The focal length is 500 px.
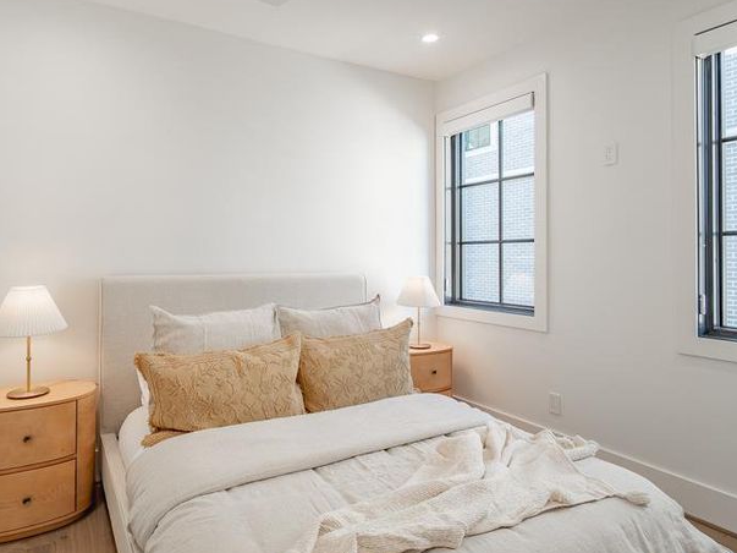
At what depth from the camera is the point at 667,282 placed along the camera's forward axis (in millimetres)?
2667

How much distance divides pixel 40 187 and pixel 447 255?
291cm

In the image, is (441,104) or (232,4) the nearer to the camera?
(232,4)

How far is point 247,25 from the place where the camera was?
2.98m

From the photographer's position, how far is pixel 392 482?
68.2 inches

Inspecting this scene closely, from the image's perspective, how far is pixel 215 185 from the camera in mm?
3093

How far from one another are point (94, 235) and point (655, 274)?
3.02 meters

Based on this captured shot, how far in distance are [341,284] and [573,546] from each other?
7.52 feet

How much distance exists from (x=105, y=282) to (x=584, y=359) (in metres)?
2.77

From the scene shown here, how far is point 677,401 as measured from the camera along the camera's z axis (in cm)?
266

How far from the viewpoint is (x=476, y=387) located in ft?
12.5

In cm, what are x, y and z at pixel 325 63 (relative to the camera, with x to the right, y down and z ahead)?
(-32, -154, 353)

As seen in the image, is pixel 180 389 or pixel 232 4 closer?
pixel 180 389

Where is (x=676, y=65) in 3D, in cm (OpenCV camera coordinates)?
(152, -106, 258)

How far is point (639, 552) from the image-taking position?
149 cm

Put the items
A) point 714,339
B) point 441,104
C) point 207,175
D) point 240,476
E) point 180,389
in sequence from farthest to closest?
point 441,104
point 207,175
point 714,339
point 180,389
point 240,476

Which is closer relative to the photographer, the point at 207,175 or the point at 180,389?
the point at 180,389

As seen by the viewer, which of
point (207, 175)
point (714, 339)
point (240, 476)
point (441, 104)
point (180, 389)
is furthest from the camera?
point (441, 104)

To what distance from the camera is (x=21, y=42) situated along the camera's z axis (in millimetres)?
2467

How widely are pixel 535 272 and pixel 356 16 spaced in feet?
6.36

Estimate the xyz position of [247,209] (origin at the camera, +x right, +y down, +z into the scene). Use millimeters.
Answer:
(-798, -439, 3219)

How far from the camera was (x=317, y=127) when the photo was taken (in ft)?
11.5

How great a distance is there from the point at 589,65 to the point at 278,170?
200 centimetres
